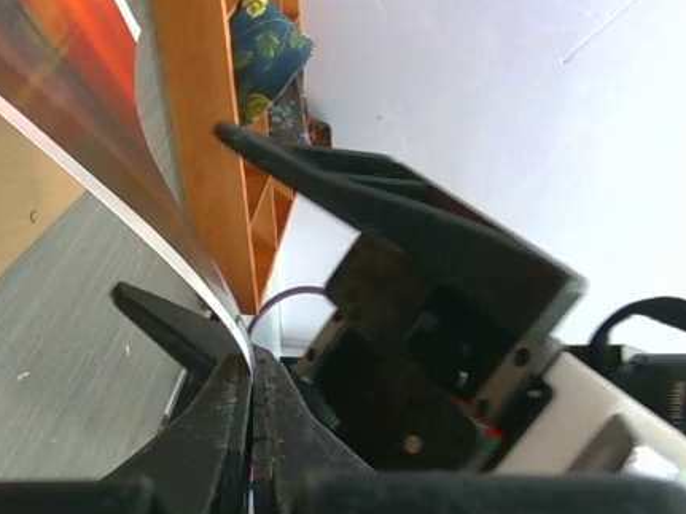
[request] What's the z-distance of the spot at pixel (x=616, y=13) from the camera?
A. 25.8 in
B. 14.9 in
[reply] A. 25.8 in
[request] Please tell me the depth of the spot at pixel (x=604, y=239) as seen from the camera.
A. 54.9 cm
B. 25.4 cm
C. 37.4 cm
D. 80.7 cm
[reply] D. 80.7 cm
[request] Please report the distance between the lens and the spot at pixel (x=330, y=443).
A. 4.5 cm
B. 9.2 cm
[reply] B. 9.2 cm
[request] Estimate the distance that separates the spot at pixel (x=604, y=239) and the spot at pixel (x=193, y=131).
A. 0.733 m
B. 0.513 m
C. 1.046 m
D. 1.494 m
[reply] B. 0.513 m
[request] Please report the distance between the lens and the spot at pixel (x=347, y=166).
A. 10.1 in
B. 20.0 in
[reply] A. 10.1 in
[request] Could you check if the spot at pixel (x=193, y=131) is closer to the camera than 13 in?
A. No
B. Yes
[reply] A. No
